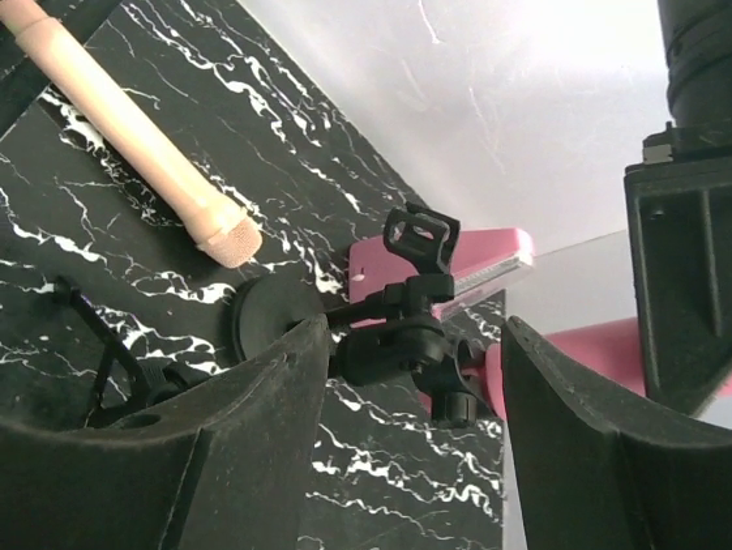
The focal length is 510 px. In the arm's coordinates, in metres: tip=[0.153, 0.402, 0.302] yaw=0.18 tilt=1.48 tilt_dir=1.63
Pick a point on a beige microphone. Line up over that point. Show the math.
Beige microphone: at (218, 224)
Spot straight below the gripper: (7, 447)
Error right in the image ≈ 0.066 m
Error up in the image ≈ 0.177 m
Image right, in the arm's axes = (cos(yaw), sin(yaw)) = (cos(0.18), sin(0.18)) = (0.984, 0.179)
Image up, in the arm's axes = (-sin(yaw), cos(yaw)) = (-0.179, 0.984)
Move = error right × image right + error up × image up = 0.066 × (0.984, 0.179) + 0.177 × (-0.179, 0.984) = (0.033, 0.186) m
Goal = tip + move = (0.153, 0.402) + (0.033, 0.186) = (0.186, 0.588) m
Distance to move = √(0.033² + 0.186²) = 0.189 m
Lined up before moving (within 0.02 m)? 0.189 ≥ 0.02, so no
